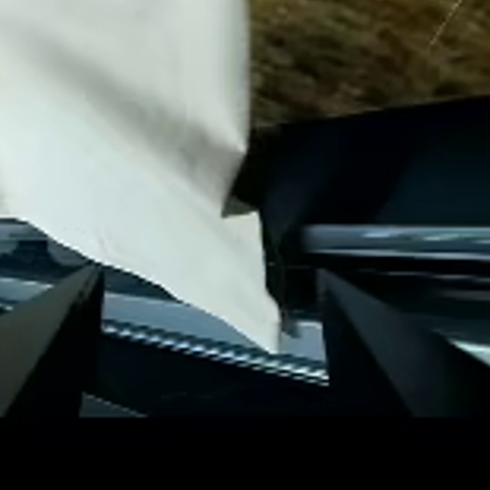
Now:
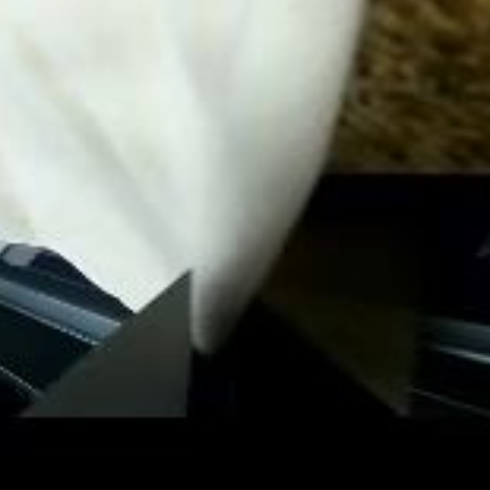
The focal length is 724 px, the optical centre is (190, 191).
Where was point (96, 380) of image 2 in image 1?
on the gripper
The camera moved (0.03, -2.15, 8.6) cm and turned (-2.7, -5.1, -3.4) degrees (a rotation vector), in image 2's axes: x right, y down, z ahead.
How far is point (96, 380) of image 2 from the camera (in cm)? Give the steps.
Same point in image 1: it moves with the camera, so can't triangulate
Depth by eye ≈ 13.1 cm
